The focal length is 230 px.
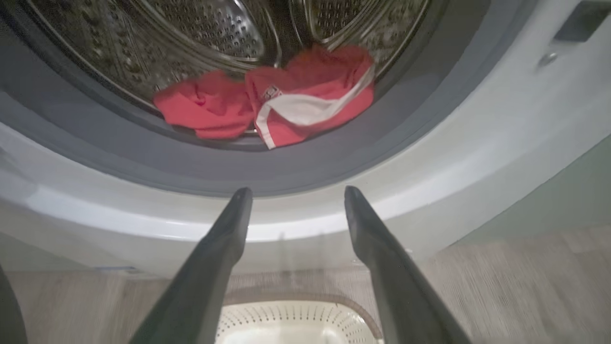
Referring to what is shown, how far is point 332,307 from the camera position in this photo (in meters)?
0.388

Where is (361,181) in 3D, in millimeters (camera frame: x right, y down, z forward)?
(59, 0, 252)

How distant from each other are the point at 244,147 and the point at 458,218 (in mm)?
294

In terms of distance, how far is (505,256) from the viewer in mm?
559

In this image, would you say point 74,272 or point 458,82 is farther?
point 74,272

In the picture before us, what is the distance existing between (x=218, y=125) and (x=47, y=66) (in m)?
0.140

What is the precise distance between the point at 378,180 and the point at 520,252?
58.4 cm

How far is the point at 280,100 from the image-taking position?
24.8 centimetres

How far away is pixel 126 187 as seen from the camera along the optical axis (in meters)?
0.227

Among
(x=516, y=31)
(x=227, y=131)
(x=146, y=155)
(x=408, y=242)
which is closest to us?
(x=516, y=31)

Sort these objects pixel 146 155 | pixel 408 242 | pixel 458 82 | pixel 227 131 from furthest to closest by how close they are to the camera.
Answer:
pixel 408 242
pixel 227 131
pixel 146 155
pixel 458 82

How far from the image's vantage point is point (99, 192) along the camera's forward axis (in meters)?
0.228

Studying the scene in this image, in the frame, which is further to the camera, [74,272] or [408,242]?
[74,272]

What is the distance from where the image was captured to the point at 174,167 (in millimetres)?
227

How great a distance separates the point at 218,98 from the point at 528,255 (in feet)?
2.526

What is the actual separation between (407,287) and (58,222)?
337 millimetres

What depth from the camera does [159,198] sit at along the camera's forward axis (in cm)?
24.9

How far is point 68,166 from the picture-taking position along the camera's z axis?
192 mm

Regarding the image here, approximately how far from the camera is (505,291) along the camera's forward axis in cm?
51.4

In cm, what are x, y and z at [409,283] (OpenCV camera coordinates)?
(2.8, 2.7, 6.2)

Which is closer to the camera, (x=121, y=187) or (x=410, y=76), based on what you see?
(x=410, y=76)

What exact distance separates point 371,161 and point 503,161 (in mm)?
118

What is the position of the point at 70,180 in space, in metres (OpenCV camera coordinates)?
(-0.220, -0.001, 0.209)
